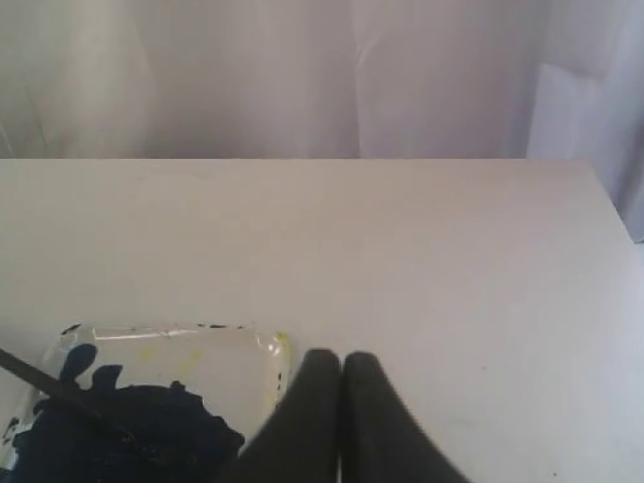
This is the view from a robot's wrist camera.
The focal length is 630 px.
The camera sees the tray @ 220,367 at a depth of 53.1 cm.
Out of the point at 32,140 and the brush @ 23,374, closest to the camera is the brush @ 23,374.
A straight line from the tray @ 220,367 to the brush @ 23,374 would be 15.7 cm long.
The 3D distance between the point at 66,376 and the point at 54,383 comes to 1.0 cm.
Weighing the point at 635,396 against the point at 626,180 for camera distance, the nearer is the point at 635,396.
